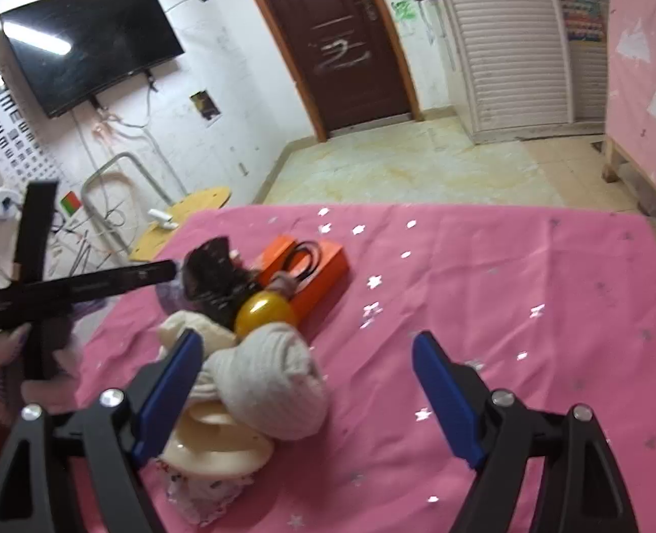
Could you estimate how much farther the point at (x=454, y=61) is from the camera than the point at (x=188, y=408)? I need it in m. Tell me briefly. By about 1.31 metres.
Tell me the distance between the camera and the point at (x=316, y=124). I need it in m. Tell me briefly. Maybe 2.37 metres.
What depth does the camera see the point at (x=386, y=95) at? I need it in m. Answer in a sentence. The camera is 2.16 metres from the point at (x=386, y=95).
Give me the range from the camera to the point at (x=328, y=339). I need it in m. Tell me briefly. Roughly 0.21 metres.
